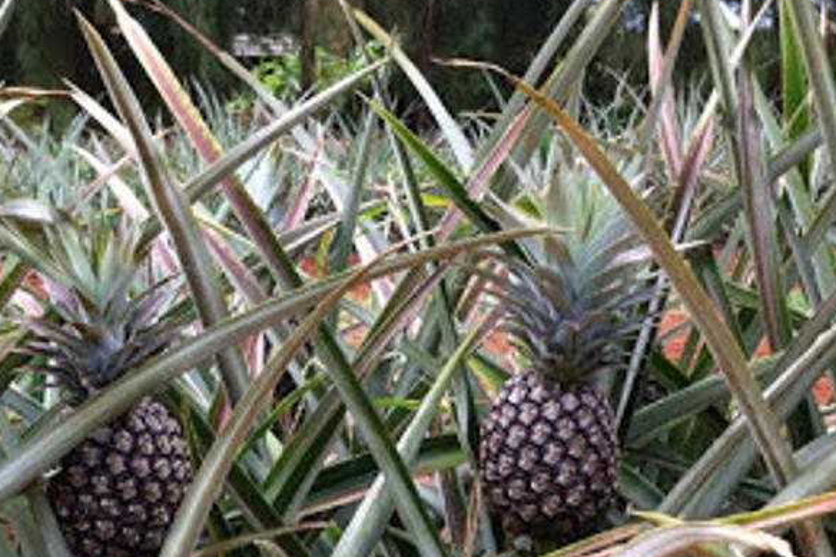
Length of the ripening pineapple near (561, 368) (longest side)?
1: 0.5 metres
2: 0.3 metres

2

Can the hand, opened 0.05 metres, get around the pineapple crown near (574, 282)?
1: No
2: Yes

1

What's the depth to the pineapple crown near (574, 282)?
1: 0.4 metres
2: 1.5 metres
3: 3.0 metres
4: 0.8 metres

2

